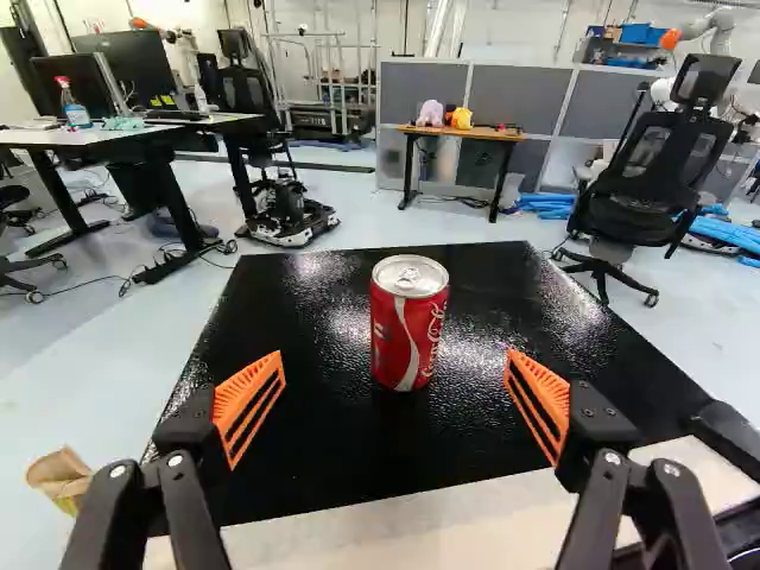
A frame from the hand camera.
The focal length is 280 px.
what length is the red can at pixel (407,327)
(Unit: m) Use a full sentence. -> The maximum extent of the red can at pixel (407,327) is roughly 0.115 metres.
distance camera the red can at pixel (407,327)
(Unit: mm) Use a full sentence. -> From where the picture was taken, the red can at pixel (407,327) is about 201 millimetres away.
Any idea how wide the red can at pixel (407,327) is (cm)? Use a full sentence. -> The real-world width of the red can at pixel (407,327) is close to 5.3 centimetres.
